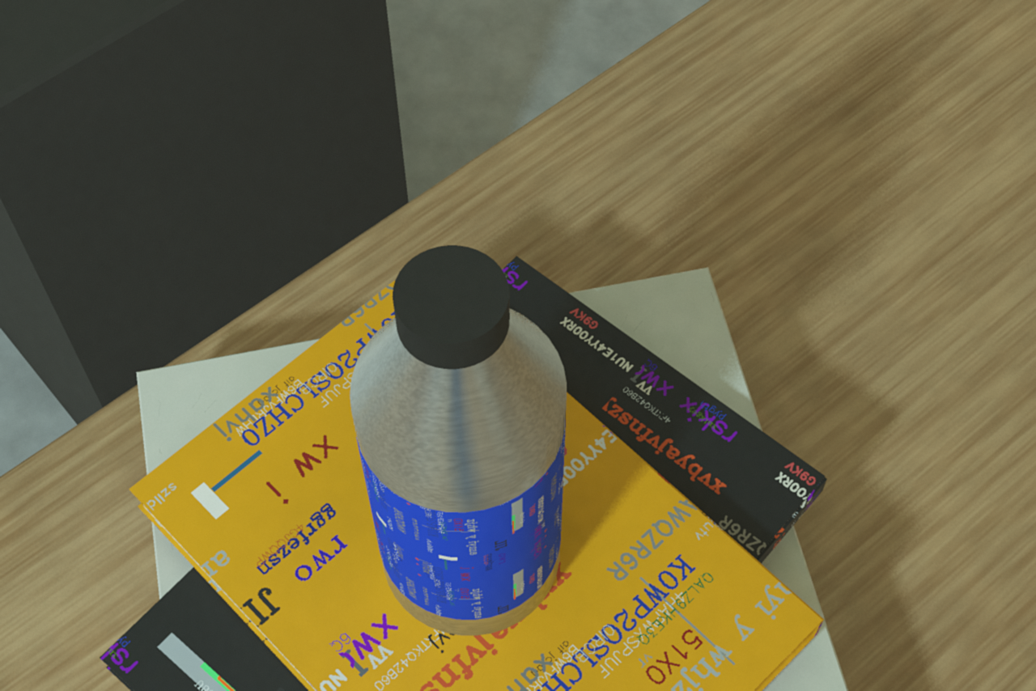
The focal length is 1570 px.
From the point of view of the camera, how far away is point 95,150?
1095 millimetres

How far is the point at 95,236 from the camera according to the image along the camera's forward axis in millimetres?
1160

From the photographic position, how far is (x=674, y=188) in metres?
0.719

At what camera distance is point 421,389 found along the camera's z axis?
416 mm

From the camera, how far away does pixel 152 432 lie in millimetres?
599

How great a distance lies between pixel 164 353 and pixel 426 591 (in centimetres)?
87.0

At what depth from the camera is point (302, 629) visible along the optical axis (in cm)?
53.0

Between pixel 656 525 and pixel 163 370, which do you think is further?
pixel 163 370

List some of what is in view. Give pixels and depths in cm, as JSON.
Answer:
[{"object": "bottle", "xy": [462, 445], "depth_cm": 42.3}]

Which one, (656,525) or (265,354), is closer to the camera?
(656,525)

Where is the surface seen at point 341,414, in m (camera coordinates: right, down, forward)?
(-0.064, 0.025, 0.572)

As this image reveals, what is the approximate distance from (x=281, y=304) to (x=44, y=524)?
137 millimetres

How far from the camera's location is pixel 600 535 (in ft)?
1.795

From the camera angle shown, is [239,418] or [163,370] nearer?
[239,418]

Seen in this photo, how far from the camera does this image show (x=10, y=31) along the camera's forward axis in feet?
3.394

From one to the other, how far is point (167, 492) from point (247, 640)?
6.0cm

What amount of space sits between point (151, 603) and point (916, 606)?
300 millimetres

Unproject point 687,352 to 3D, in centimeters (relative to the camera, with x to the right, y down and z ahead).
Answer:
(6.7, 0.3, 61.6)
